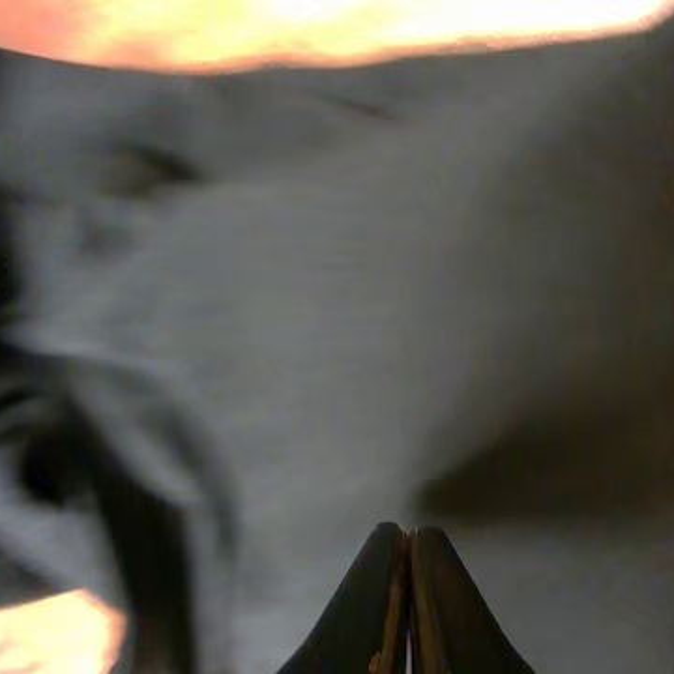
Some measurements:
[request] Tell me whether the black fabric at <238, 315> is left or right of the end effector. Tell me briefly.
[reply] Easy: left.
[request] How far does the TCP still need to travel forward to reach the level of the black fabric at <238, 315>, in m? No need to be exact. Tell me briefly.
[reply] 0.10 meters or so.
